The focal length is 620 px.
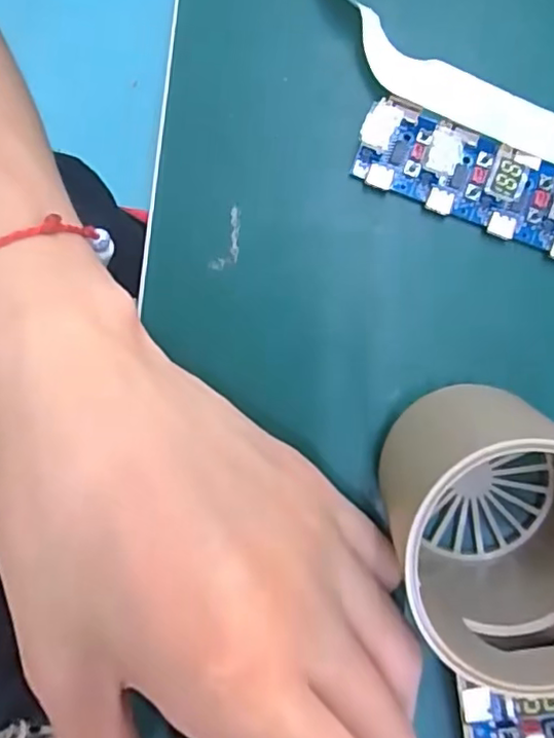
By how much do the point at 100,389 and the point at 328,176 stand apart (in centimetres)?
10.2

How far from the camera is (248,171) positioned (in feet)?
0.675

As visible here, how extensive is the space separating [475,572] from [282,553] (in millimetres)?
71

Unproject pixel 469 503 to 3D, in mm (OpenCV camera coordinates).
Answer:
(60, 37, 207)

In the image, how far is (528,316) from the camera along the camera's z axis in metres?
0.207

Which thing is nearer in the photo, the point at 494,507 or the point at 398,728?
the point at 398,728

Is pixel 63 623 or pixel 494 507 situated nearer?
pixel 63 623

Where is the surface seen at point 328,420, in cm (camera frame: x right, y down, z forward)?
(1.7, 1.4, 21.5)

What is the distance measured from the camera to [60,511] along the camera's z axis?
0.530 ft

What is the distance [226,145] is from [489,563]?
0.159 m

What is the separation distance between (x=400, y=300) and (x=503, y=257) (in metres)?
0.039

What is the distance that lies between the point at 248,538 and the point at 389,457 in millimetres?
60

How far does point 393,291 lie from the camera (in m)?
0.208

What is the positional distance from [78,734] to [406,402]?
0.402 feet

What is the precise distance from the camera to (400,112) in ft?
0.630

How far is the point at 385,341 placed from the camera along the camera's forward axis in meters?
0.209

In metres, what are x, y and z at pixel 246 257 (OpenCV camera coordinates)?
(-0.010, -0.040, 0.208)

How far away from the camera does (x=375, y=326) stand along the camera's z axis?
20.9 cm

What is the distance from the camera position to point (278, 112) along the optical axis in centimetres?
20.5

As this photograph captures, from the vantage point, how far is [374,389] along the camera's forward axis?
8.33 inches
